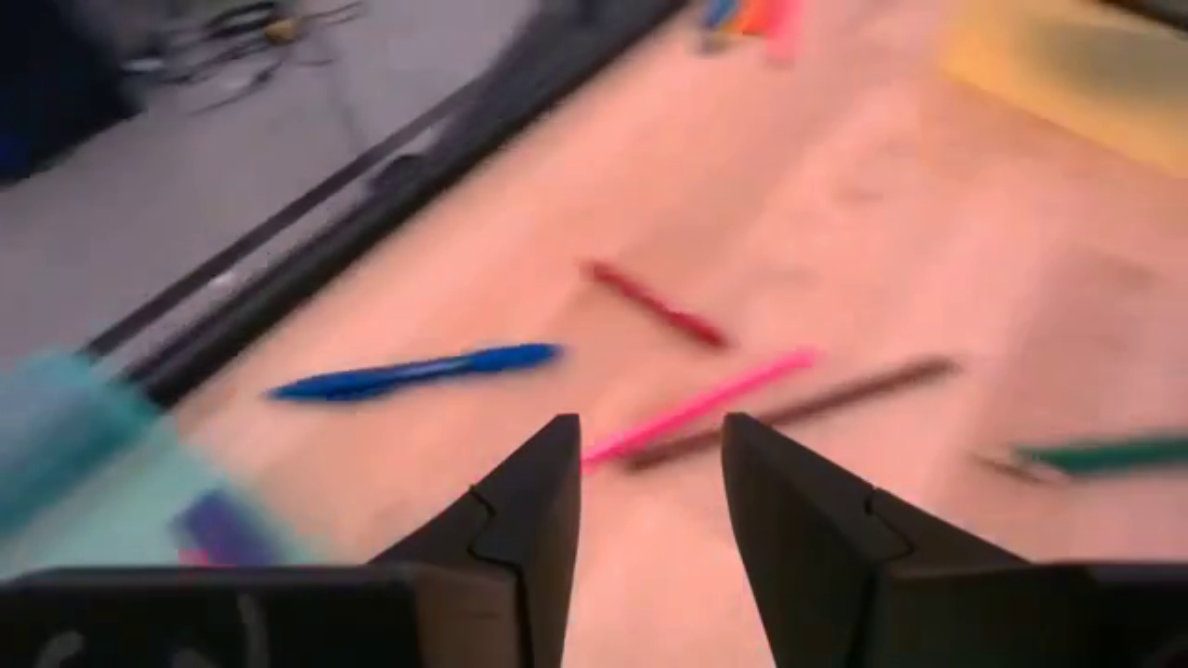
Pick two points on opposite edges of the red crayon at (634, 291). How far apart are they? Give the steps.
Physical span: about 8.5 cm
Opposite edges: (585, 263), (725, 345)
Span in the image = sqrt((725 - 585)^2 + (345 - 263)^2) = 162 px
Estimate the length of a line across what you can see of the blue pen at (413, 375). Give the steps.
Physical span: about 13.7 cm
Opposite edges: (274, 397), (562, 352)
Span in the image = sqrt((562 - 274)^2 + (397 - 352)^2) = 291 px
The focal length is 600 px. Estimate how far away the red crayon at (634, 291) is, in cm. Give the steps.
Distance = focal length * physical span / span in the image = 600 * 8.5 / 162 = 31.5 cm
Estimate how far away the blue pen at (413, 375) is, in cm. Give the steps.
Distance = focal length * physical span / span in the image = 600 * 13.7 / 291 = 28.2 cm
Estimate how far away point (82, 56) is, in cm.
175.2
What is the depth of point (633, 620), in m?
0.224
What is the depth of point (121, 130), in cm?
185.1
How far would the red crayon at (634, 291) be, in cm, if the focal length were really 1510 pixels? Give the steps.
Distance = focal length * physical span / span in the image = 1510 * 8.5 / 162 = 79.2 cm
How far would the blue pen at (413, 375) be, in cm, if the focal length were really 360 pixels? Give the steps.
Distance = focal length * physical span / span in the image = 360 * 13.7 / 291 = 16.9 cm
